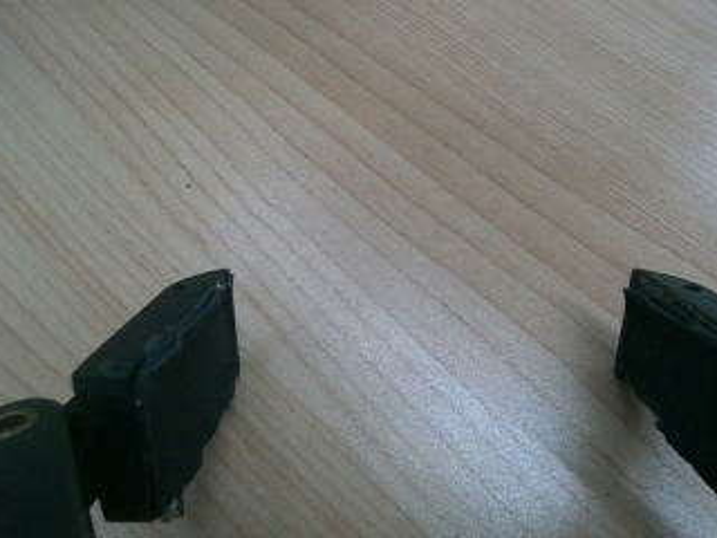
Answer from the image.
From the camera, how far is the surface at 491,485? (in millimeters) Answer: 91 millimeters from the camera.
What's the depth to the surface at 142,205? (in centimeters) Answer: Around 12.7 centimeters.
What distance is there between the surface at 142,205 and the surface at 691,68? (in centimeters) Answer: My estimate is 16.2 centimeters.
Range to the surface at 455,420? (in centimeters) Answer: Approximately 9.7 centimeters.
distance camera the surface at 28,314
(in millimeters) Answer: Looks like 114 millimeters.
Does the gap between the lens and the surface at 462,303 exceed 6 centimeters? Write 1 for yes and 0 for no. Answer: 1
